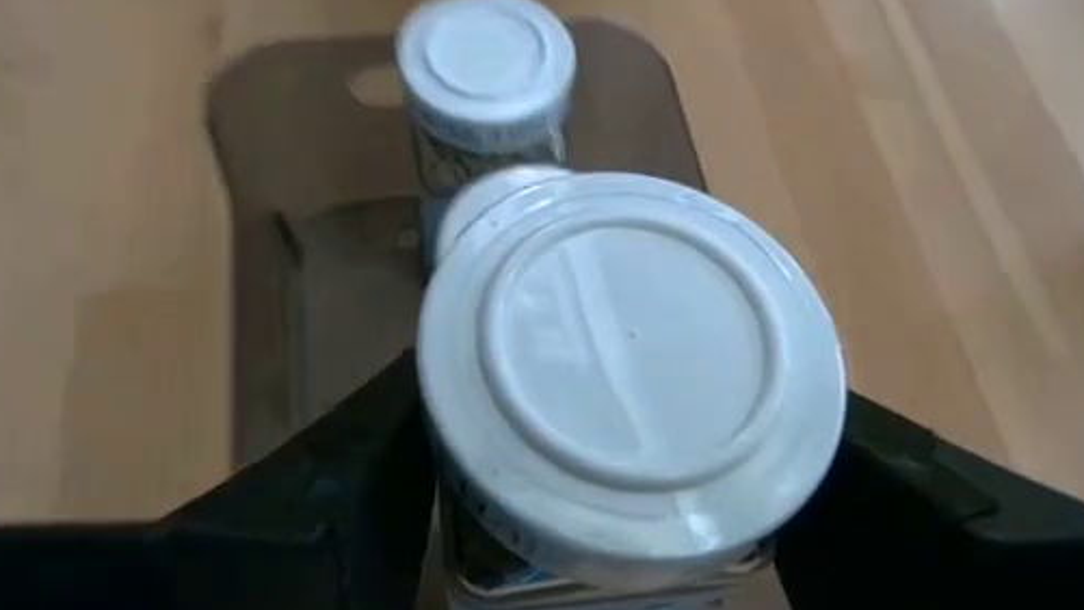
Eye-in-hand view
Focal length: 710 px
- Is the white-lidded jar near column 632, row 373 down or up from the lid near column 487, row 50, going by the image?
= down
- The lid is the target. Does the white-lidded jar need to go farther from the camera or closer to it to reach it? Answer with one word.
= farther
- Would a 90mm gap between the fingers be too small for the white-lidded jar? Answer yes or no.
= no
